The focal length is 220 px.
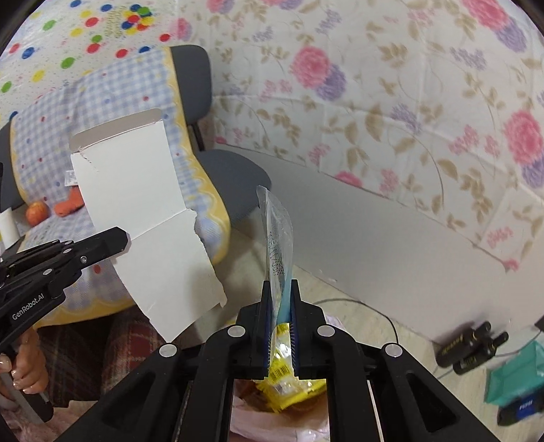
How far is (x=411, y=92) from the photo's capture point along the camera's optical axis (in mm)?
317

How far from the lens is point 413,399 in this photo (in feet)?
0.121

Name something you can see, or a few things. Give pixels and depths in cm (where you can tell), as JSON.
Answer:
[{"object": "clear snack bag", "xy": [279, 237]}, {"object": "flattened white carton", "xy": [143, 219]}, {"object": "pink-lined trash bin", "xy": [276, 423], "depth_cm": 28.2}]

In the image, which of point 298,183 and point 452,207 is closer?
point 452,207

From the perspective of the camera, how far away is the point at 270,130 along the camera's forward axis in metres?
0.610

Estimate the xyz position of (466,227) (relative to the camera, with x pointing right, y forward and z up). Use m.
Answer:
(0.431, 0.348, -0.005)

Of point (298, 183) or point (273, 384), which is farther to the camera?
point (298, 183)

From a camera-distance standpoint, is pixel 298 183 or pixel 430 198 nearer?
pixel 430 198

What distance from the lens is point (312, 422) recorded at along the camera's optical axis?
0.884 ft

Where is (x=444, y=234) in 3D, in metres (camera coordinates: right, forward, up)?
(0.400, 0.397, -0.024)

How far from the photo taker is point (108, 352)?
0.242 meters

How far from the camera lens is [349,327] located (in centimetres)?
63.5

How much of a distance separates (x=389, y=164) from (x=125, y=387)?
1.726ft

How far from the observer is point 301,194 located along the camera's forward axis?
65.6 cm

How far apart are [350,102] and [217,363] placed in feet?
1.677

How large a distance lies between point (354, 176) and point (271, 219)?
0.443 m

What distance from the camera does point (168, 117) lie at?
0.521m

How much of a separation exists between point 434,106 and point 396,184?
204 millimetres
